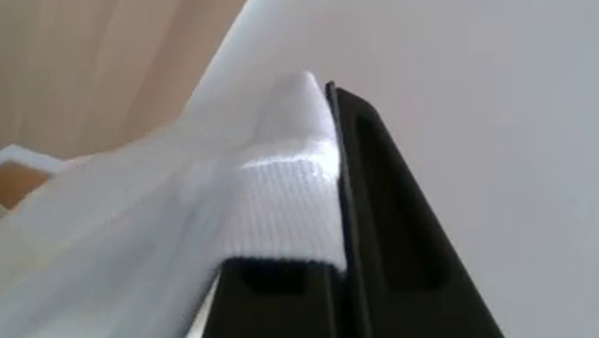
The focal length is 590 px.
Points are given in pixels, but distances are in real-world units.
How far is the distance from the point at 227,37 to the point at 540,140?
24.74 inches

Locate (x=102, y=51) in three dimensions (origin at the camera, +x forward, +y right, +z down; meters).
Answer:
(1.021, -0.347, -0.207)

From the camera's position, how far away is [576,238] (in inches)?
24.46

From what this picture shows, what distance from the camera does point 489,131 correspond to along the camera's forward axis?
2.248ft

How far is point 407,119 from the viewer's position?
78.0cm

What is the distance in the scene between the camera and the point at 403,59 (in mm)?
772

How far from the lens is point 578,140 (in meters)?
0.608

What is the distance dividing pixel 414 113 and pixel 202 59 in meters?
0.508

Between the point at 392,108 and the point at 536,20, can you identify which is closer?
the point at 536,20

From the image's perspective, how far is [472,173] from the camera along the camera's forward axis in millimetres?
708

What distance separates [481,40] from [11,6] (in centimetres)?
67.5

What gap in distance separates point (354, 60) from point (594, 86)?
13.28 inches

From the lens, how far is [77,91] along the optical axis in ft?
3.590

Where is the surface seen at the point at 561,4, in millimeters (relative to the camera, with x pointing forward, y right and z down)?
(604, 270, -169)

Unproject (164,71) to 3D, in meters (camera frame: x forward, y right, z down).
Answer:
(1.130, -0.261, -0.188)

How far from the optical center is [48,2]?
0.878 m

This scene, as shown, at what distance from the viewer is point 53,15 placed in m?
0.906

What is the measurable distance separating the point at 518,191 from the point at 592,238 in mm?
89

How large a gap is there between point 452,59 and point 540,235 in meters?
0.226
